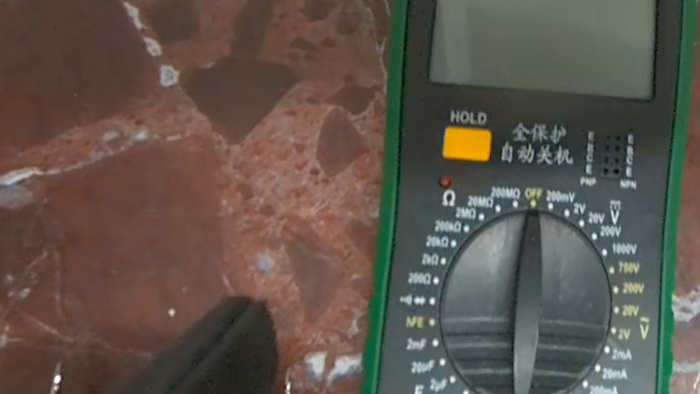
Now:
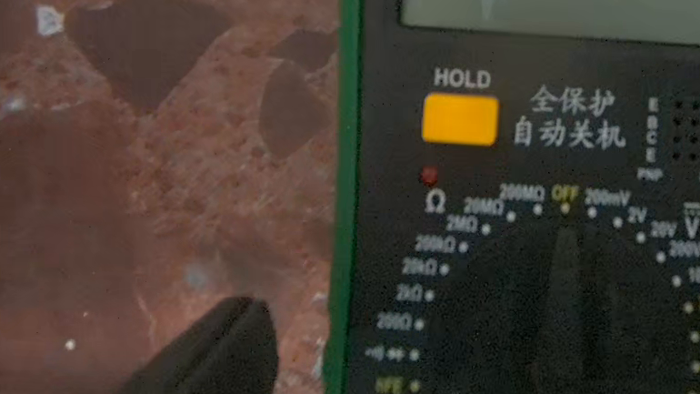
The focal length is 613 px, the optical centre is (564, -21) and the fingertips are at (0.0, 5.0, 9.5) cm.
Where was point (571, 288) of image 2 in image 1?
[536, 256]
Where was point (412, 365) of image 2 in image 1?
[430, 308]
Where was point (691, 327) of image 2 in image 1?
[613, 283]
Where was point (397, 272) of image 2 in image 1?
[422, 245]
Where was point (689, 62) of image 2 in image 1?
[615, 108]
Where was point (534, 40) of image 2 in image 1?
[515, 92]
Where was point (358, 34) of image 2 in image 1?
[401, 86]
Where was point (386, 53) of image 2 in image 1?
[418, 99]
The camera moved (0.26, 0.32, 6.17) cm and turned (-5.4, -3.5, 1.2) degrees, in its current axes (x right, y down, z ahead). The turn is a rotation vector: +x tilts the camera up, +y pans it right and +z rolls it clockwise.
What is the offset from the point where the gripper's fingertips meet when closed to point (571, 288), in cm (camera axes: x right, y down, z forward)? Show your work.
Match in image 1: (536, 256)
Lens distortion: small
With the camera's turn undone = (536, 256) rotated by (5.4, 3.5, -1.2) degrees = (579, 189)
Shift in y = 189 - 288 = -99 px
Pixels from centre = 189 - (-21) = 210 px
Depth = (focal length · move down - pixels from centre · move ahead) / shift = (613 · 0.32 - 210 · 6.17) / (-99) = (196.16 - 1295.7) / (-99) = -1099.54 / (-99) = 11.1 cm
Right of the camera ≈ 0.1 cm
Down from the camera ≈ 5.2 cm
Offset = (right, down, depth) - fingertips = (0.1, 5.2, 11.1) - (0.0, 5.0, 9.5) = (0.1, 0.2, 1.6) cm
Between the fingers? maybe
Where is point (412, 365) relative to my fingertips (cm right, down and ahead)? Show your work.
Match in image 1: (430, 308)
Lens distortion: small
With the camera's turn undone = (430, 308) rotated by (5.4, 3.5, -1.2) degrees = (480, 236)
Shift in y = 236 - 365 = -129 px
Pixels from centre = 236 - (-21) = 257 px
Depth = (focal length · move down - pixels from centre · move ahead) / shift = (613 · 0.32 - 257 · 6.17) / (-129) = (196.16 - 1585.69) / (-129) = -1389.53 / (-129) = 10.8 cm
Right of the camera ≈ -2.7 cm
Down from the camera ≈ 6.4 cm
Offset = (right, down, depth) - fingertips = (-2.7, 6.4, 10.8) - (0.0, 5.0, 9.5) = (-2.7, 1.4, 1.3) cm
Between the fingers? maybe
